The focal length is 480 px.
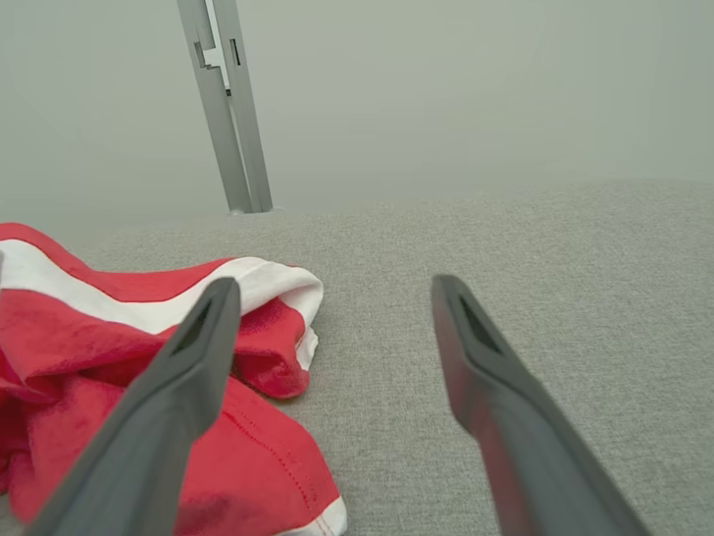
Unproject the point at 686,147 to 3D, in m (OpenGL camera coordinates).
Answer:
(0.503, 0.185, -0.764)

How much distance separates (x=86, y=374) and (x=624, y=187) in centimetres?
47.8

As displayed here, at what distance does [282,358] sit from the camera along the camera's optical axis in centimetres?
24.1

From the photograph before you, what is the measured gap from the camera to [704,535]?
0.631ft

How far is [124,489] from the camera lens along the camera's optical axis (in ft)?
0.199

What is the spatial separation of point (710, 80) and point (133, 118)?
0.856m

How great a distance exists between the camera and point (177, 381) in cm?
7.8

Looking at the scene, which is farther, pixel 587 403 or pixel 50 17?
pixel 50 17

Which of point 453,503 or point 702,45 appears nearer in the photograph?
point 453,503

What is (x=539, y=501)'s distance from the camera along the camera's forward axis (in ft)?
0.214

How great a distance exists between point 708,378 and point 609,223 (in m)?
0.173

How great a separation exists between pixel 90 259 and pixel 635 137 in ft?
2.511

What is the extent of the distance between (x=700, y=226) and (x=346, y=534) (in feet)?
1.185

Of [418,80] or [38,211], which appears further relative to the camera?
[38,211]

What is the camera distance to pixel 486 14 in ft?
2.150

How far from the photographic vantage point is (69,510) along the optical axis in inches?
2.20

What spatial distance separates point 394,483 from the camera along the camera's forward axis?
215 mm

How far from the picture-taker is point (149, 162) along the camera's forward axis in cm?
75.2

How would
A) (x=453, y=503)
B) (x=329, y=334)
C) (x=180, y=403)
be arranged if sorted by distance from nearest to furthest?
(x=180, y=403)
(x=453, y=503)
(x=329, y=334)

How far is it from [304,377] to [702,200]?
0.394 m

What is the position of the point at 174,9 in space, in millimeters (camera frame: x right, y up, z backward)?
(-255, 362, -640)

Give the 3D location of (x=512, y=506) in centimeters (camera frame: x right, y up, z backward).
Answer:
(2.2, -3.3, -7.0)

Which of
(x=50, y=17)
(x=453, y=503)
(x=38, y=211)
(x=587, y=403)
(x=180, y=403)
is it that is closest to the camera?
(x=180, y=403)
